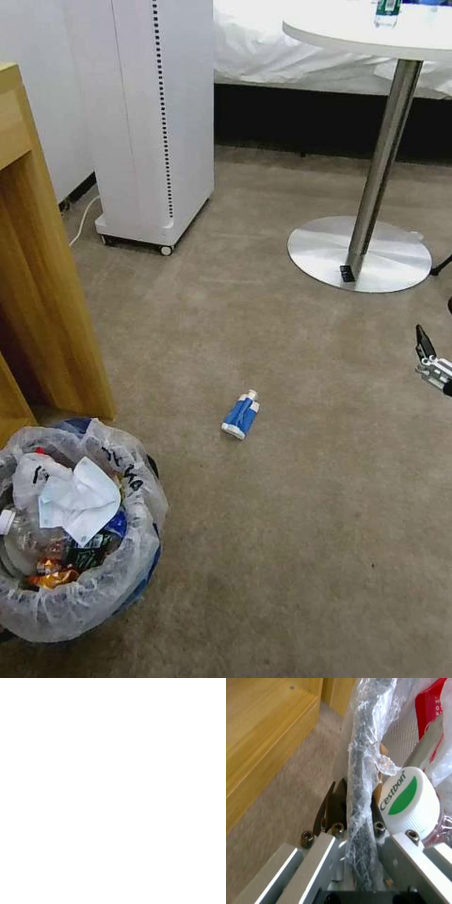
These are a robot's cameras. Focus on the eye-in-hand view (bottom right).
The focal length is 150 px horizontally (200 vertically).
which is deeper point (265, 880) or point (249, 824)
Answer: point (249, 824)
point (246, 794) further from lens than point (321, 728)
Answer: No
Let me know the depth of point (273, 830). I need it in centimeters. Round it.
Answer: 37
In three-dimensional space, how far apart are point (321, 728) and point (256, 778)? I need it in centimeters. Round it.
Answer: 27
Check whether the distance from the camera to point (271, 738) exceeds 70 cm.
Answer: No
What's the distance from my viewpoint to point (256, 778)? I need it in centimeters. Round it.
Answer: 34
